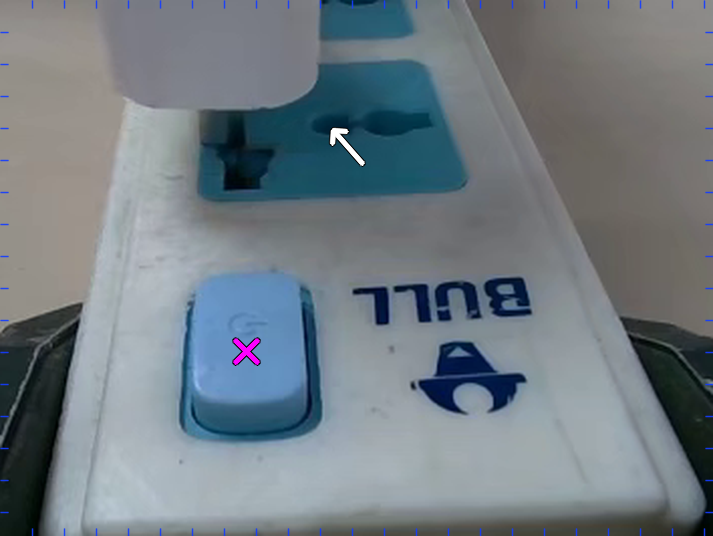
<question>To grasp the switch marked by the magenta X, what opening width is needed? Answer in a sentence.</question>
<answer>In reality, the switch marked by the magenta X is 1 cm wide.</answer>
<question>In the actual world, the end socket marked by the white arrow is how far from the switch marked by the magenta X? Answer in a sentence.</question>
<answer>A string stretched from the end socket marked by the white arrow to the switch marked by the magenta X would measure 5 cm.</answer>
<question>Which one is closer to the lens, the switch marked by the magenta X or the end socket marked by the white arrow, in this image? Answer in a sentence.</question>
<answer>Looking at the switch marked by the magenta X and the end socket marked by the white arrow, the camera sits closer to the switch.</answer>
